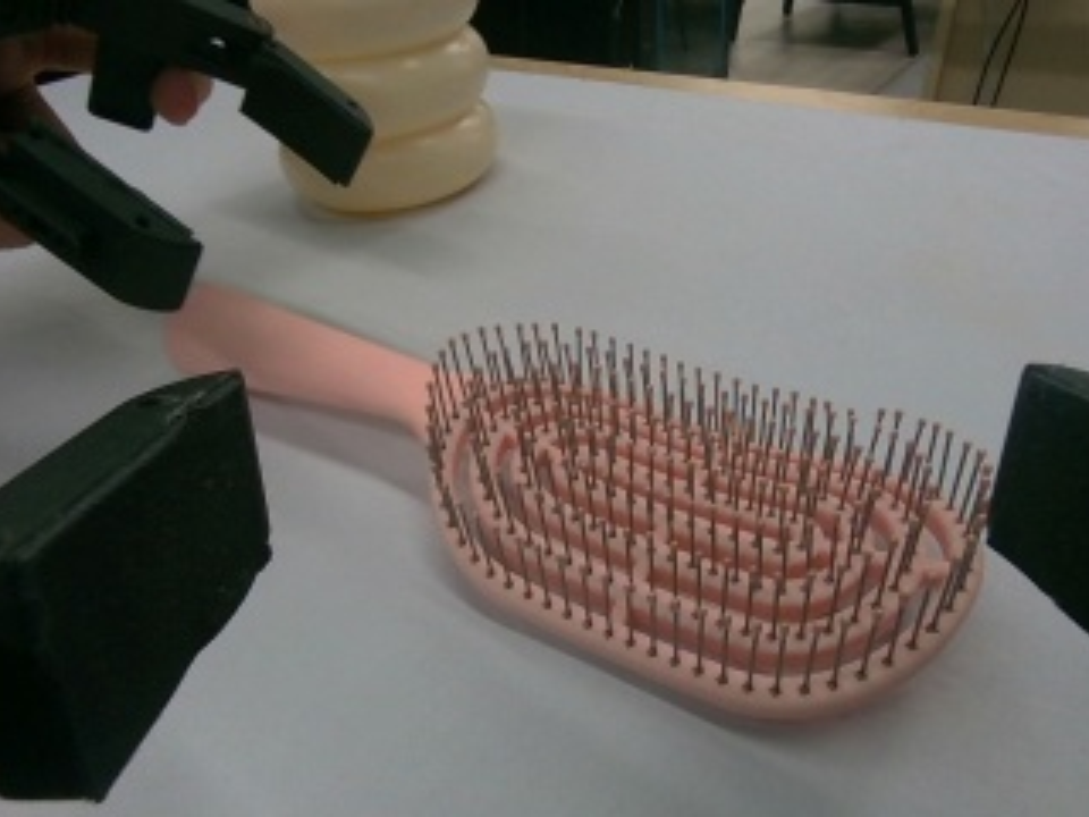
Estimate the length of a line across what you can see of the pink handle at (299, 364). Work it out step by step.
Physical size ≈ 2.5 cm
Opposite edges: (290, 398), (312, 322)
Apparent size = √((312 - 290)² + (398 - 322)²) = 79 px
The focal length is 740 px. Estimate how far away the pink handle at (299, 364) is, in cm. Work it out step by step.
Distance from the camera = focal length × physical size / apparent size = 740 × 2.5 / 79 = 23.4 cm
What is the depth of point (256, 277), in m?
0.298
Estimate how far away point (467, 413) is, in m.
0.183
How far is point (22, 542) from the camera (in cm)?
5.2
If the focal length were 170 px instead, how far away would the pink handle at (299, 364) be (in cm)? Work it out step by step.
Distance from the camera = focal length × physical size / apparent size = 170 × 2.5 / 79 = 5.4 cm
